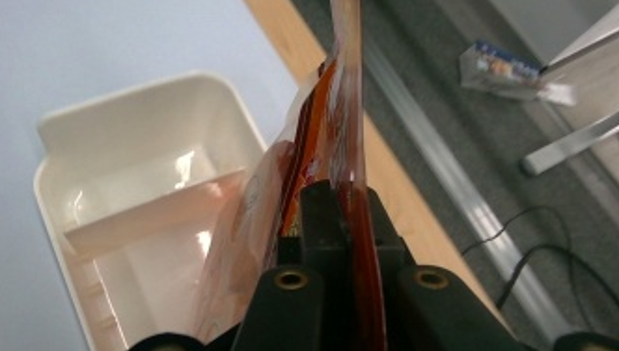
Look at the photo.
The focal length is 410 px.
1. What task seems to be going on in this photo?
A gripper is holding a plastic packet beside a container on a table.
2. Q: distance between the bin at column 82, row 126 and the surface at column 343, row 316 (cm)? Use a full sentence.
In the real scene, the bin at column 82, row 126 and the surface at column 343, row 316 are separated by 24.1cm, point to point.
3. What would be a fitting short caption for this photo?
Gripper holding a packet at the table's edge
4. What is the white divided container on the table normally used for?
Holding or sorting small items
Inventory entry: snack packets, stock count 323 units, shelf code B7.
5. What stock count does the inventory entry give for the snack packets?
323 units
